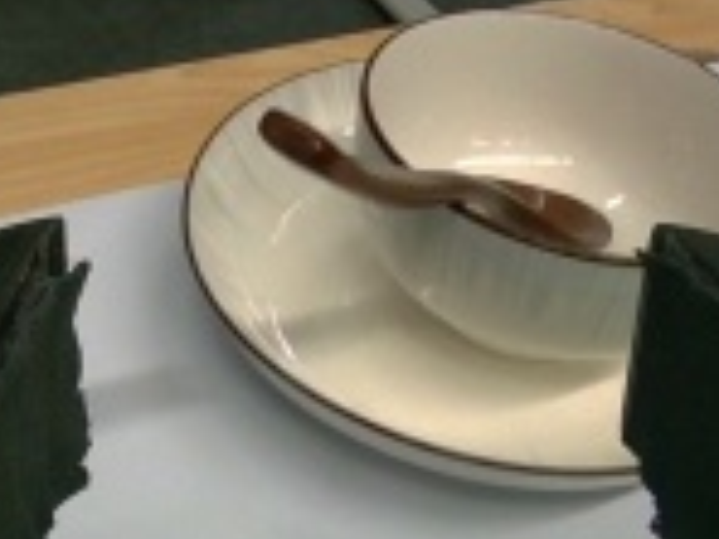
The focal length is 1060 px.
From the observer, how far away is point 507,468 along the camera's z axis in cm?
24.6

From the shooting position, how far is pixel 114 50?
157.0cm

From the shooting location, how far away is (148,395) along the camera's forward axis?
0.938ft

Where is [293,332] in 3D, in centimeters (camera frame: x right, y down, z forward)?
(-1.9, 1.8, 29.8)

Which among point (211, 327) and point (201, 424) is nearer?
point (201, 424)

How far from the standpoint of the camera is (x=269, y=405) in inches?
11.40

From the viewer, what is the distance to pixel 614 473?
250mm

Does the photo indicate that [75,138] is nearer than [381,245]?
No

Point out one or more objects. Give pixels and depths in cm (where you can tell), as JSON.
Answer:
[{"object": "bowl", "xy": [575, 143], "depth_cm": 32.4}, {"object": "spoon", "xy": [395, 182]}, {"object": "plate", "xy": [323, 308], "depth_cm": 30.9}]

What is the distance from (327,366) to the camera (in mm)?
292

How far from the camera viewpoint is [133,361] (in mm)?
294

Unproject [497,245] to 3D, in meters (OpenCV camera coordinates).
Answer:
(0.031, -0.006, 0.245)

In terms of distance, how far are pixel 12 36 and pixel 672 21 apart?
1.258 meters

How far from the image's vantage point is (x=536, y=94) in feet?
1.062

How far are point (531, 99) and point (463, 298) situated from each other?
87 mm

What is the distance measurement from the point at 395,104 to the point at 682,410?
0.696 feet

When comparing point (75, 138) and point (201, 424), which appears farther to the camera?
point (75, 138)

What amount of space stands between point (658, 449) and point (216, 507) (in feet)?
0.589
